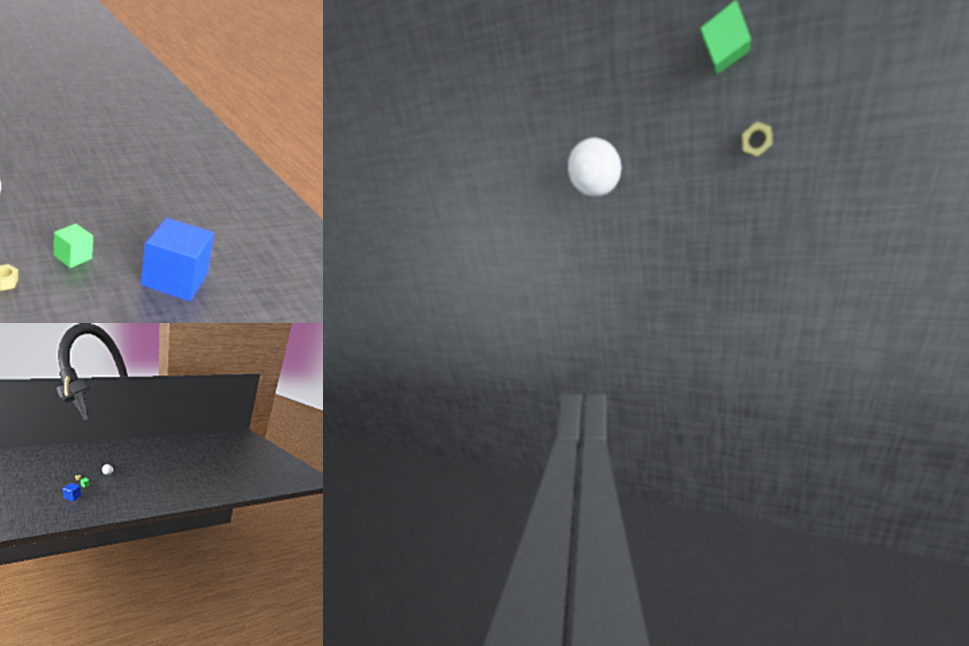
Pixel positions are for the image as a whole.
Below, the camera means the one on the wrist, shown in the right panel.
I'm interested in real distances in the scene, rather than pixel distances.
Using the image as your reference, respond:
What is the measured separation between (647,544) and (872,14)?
494 millimetres

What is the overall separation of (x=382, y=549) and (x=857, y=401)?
1.814ft

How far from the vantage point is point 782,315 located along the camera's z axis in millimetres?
320

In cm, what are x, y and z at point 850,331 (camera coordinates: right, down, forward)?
(17.3, 0.9, 31.3)

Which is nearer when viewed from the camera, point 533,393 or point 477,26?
point 477,26

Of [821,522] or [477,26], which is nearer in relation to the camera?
[477,26]

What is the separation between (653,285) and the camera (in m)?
0.337

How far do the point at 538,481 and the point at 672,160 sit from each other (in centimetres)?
44.2

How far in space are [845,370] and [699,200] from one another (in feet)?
0.658

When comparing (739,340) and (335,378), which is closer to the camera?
(739,340)

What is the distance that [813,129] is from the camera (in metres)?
0.267

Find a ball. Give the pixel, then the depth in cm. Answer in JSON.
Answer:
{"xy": [594, 166], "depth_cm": 26.9}

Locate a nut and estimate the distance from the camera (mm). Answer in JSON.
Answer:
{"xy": [753, 129], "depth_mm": 266}

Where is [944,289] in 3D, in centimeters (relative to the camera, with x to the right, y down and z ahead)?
(22.5, -2.4, 28.7)

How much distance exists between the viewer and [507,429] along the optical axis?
1.512 feet

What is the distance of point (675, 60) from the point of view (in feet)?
0.882

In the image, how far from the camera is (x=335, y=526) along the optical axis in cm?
40.2

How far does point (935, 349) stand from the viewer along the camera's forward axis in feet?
0.996

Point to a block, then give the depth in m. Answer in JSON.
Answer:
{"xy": [726, 37], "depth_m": 0.239}

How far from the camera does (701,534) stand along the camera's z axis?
39.9 centimetres
